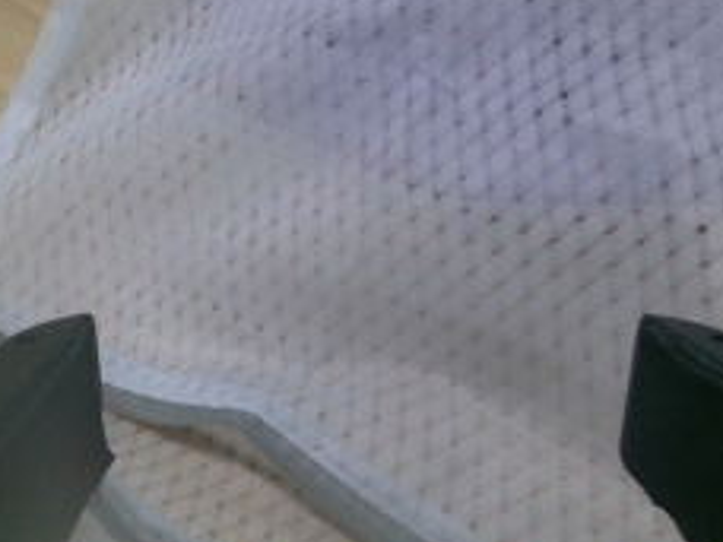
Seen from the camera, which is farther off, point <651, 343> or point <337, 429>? point <337, 429>
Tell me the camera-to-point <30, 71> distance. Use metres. 0.229
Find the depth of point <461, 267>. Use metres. 0.171
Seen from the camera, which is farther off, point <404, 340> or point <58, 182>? point <58, 182>
